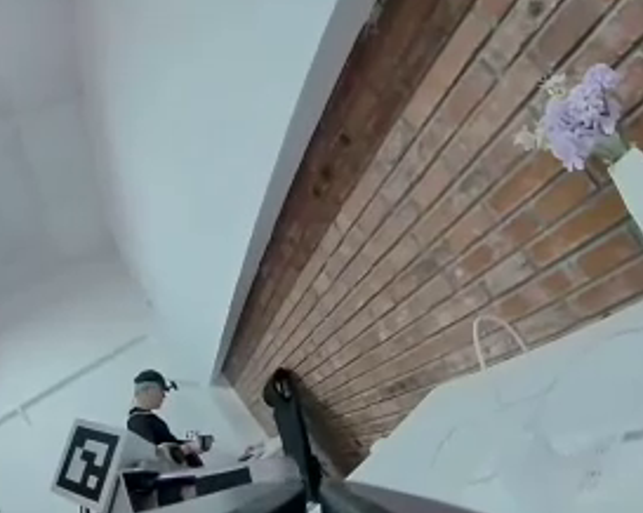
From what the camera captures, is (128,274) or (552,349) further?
(128,274)

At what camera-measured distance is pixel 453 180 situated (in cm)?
68.5

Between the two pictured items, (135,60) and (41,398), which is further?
(41,398)

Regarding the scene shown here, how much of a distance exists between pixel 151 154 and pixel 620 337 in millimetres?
1663

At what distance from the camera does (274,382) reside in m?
1.639

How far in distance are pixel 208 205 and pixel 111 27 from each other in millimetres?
926

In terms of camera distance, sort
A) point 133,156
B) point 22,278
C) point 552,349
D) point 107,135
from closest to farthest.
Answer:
point 552,349 < point 133,156 < point 107,135 < point 22,278

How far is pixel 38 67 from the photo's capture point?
161.4 cm

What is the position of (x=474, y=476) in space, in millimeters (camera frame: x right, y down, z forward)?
(223, 307, 426)

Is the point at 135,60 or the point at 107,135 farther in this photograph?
the point at 107,135

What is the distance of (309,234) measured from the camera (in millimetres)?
1118

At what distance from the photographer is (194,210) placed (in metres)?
1.344

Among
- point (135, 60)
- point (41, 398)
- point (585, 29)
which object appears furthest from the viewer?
point (41, 398)

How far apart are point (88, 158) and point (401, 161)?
8.406ft

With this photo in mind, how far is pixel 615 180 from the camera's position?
1.298ft

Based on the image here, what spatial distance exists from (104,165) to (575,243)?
262.9cm

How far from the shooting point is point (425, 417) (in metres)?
0.788

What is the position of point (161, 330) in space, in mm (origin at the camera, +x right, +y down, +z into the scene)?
(-1456, 652, 2988)

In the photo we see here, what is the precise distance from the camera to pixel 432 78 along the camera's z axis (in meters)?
0.631

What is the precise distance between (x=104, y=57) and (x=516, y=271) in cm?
187.6

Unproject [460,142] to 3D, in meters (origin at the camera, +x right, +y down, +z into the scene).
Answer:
(0.260, -0.218, 0.643)

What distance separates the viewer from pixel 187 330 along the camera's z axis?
239.3 centimetres

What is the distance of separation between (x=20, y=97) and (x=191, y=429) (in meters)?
2.694
